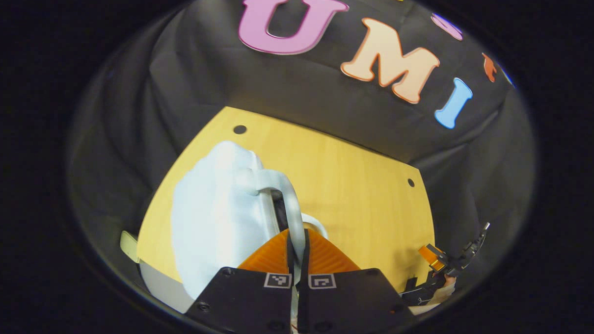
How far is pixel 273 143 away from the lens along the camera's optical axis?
569 millimetres

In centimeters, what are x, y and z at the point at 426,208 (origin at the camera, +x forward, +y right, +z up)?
(56.5, 65.2, -23.9)

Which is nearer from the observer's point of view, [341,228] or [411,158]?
[341,228]

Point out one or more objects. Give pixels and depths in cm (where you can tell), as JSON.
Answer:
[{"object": "tabletop", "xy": [360, 184], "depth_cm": 54.9}, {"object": "suitcase", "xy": [218, 218]}]

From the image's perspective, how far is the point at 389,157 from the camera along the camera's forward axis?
2.343 ft

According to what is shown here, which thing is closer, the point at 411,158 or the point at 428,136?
the point at 428,136

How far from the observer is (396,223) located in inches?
18.64

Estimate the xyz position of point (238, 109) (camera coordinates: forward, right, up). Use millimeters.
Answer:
(646, -272, 300)

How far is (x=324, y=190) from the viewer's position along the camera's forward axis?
19.45 inches

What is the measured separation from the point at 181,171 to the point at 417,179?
3.513 feet

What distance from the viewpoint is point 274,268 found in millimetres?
77

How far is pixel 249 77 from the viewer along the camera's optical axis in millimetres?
469

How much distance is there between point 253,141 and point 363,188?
45.2 cm

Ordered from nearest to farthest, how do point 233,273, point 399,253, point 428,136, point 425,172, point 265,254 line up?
point 233,273, point 265,254, point 399,253, point 428,136, point 425,172

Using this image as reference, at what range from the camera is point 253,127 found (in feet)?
1.96

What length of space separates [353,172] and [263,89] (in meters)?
0.50

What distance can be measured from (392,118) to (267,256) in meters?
0.64

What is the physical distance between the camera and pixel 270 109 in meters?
0.61
